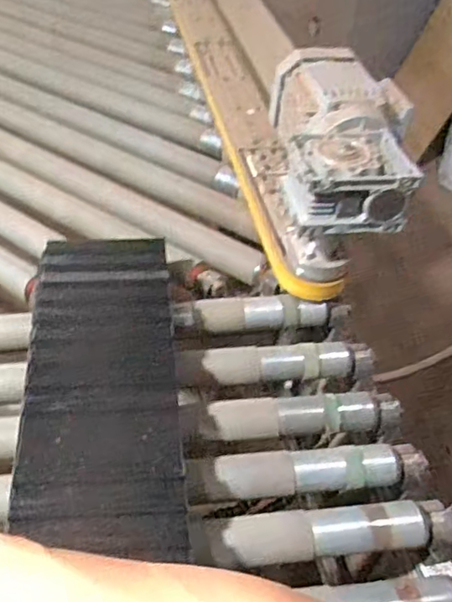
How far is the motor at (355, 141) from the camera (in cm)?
83.4
